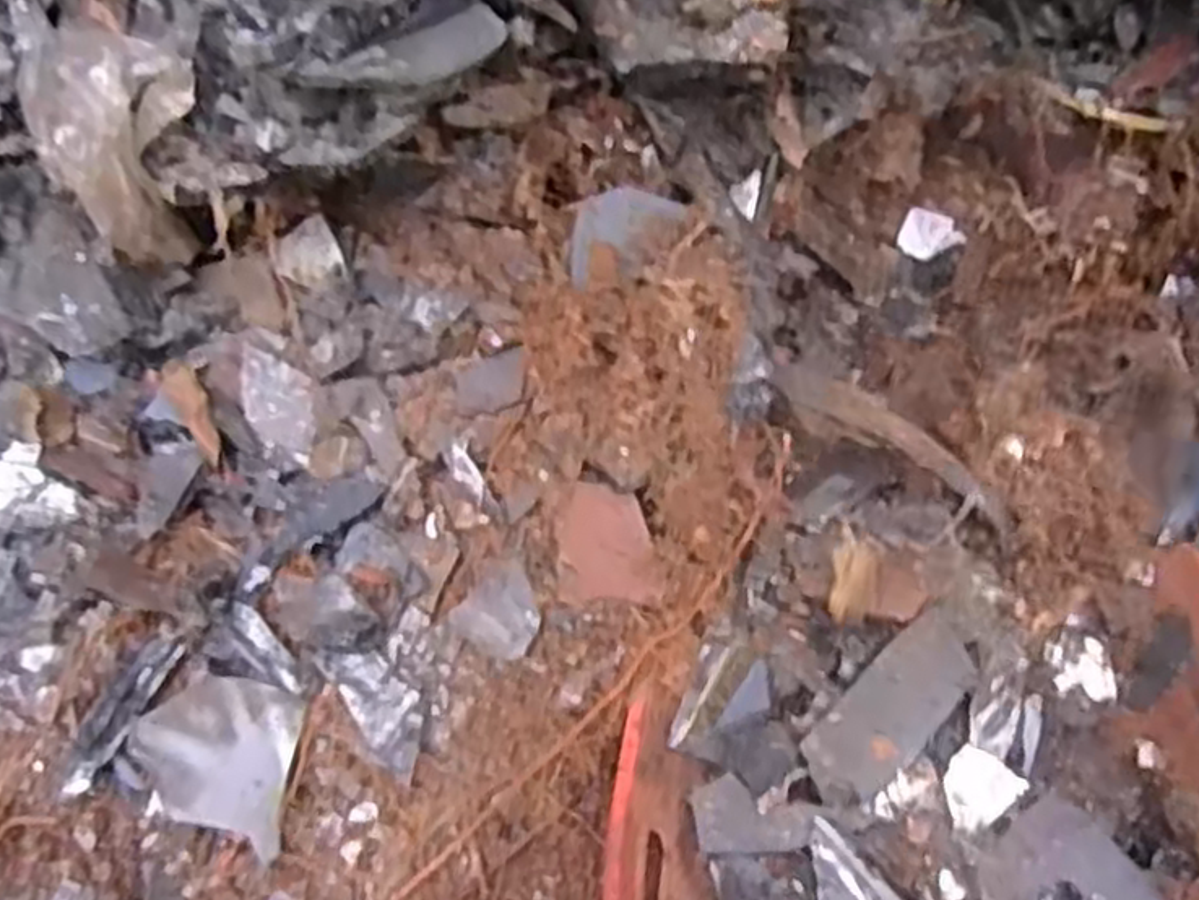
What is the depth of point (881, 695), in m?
0.66
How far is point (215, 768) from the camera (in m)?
0.59
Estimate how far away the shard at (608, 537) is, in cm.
64.4
